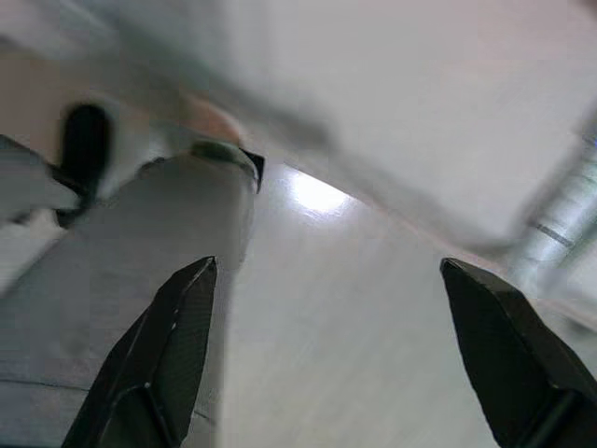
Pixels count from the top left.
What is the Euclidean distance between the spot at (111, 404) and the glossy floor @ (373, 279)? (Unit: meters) 0.623 meters.
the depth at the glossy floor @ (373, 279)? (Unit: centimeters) 66.8 centimeters.
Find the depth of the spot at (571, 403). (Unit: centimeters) 6.5 centimeters.
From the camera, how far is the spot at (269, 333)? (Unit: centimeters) 67.6 centimeters.
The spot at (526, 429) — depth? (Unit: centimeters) 7.2 centimeters.
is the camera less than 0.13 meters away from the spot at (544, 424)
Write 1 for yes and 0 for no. 1
